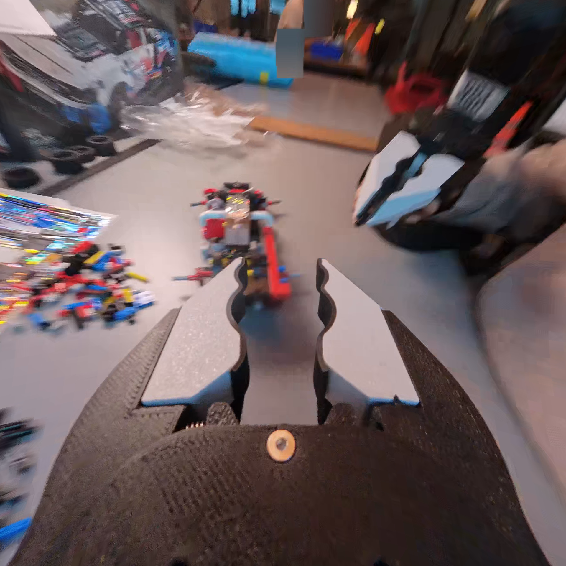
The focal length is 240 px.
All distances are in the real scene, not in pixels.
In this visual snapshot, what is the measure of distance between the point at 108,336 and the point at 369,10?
143.22 inches

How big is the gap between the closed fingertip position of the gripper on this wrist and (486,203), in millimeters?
294

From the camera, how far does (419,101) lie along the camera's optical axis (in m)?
1.123

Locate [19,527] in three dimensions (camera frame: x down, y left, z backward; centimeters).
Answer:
(13.2, 14.3, -12.9)

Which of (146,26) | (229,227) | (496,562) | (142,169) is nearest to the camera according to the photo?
(496,562)

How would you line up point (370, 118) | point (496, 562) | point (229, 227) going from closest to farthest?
point (496, 562) < point (229, 227) < point (370, 118)

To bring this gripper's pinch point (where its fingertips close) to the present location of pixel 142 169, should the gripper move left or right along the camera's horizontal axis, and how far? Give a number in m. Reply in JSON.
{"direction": "left", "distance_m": 0.252}

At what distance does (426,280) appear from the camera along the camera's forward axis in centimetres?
30.1

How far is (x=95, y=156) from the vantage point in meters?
0.428

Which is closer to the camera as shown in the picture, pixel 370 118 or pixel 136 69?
pixel 136 69

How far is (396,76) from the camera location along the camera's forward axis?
3661 millimetres

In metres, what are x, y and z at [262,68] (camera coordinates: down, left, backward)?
(-0.805, 0.077, -0.891)

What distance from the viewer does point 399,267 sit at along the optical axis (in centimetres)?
31.4

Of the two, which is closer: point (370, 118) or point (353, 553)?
point (353, 553)

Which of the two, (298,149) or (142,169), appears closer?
(142,169)

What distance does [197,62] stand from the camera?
0.826 m

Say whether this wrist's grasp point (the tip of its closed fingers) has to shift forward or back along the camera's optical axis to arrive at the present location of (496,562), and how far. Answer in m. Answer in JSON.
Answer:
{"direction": "back", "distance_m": 0.116}

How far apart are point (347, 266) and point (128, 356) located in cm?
27.0

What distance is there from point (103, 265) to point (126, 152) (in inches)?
13.12

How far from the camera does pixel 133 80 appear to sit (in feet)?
1.570

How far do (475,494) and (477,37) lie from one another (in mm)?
5077

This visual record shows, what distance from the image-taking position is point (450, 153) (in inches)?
8.39

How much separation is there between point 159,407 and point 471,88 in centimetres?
31.5

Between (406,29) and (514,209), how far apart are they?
16.744 feet

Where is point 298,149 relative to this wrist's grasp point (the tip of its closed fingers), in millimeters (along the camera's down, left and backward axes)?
(-316, -39, -434)

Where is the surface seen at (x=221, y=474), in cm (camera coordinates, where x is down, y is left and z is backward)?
(3.7, 1.2, -4.6)

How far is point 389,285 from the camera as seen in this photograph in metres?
0.289
